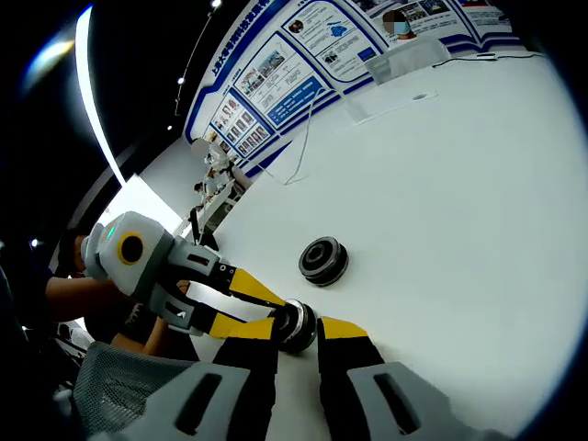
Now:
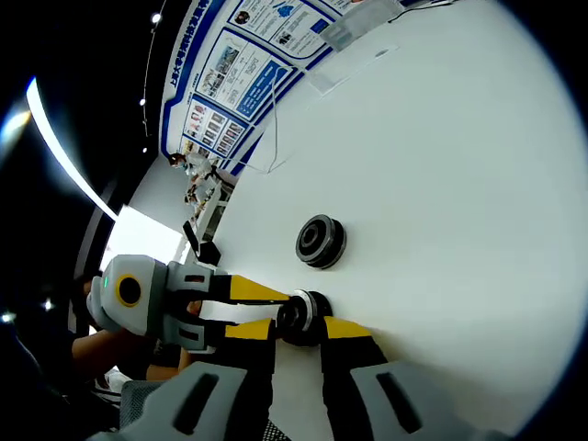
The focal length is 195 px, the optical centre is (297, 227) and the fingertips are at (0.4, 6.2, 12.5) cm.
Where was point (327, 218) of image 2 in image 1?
[335, 241]
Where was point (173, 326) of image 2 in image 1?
[161, 297]
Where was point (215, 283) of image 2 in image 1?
[217, 270]
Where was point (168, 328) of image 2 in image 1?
[156, 297]
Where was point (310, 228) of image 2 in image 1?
[317, 246]
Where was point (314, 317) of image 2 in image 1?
[303, 325]
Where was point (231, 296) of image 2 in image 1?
[231, 287]
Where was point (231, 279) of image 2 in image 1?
[235, 271]
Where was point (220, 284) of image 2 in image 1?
[222, 272]
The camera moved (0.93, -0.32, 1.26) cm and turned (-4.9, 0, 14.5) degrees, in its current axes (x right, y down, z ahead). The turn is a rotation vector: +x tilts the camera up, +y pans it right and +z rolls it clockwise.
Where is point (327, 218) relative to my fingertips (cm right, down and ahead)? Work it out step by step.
Same point in image 1: (335, 241)
Lens distortion: small
Corrected for the turn = (335, 241) rotated by (4.9, 0, -14.5) degrees = (335, 215)
Disparity in x = 335 − 327 = 8 px, too small to triangulate
Depth ≈ 14.9 cm
Right of the camera = (x − centre x) × depth / focal length = (327 − 297) × 14.9 / 195 = 2.3 cm
Down from the camera = (y − centre y) × depth / focal length = (218 − 227) × 14.9 / 195 = -0.7 cm
Offset = (right, down, depth) − fingertips = (2.3, -0.7, 14.9) − (0.4, 6.2, 12.5) = (1.9, -6.9, 2.4) cm
Between the fingers? no
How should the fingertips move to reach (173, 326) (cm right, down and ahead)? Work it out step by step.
Same point in image 1: (161, 297)
Lens distortion: too large to triangulate
Depth ≈ 13.1 cm
Right of the camera ≈ -11.1 cm
Down from the camera ≈ 8.8 cm
Offset = (right, down, depth) − fingertips = (-11.1, 8.8, 13.1) − (0.4, 6.2, 12.5) = (-11.5, 2.6, 0.6) cm
Between the fingers? no
